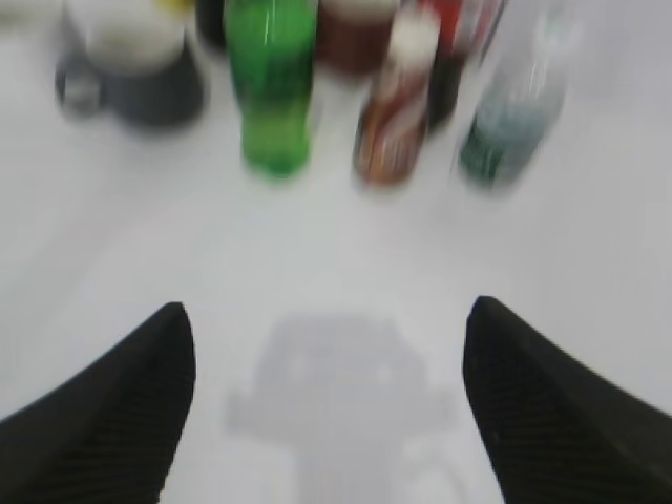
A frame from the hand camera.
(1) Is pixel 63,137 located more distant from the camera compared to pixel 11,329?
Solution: Yes
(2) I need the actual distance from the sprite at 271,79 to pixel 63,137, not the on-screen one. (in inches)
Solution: About 9.0 inches
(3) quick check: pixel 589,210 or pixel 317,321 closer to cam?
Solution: Pixel 317,321
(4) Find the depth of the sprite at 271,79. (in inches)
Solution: About 13.9 inches
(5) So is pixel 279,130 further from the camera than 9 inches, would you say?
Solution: Yes
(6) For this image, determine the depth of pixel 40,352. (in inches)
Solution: About 14.2 inches
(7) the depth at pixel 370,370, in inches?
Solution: About 14.4 inches
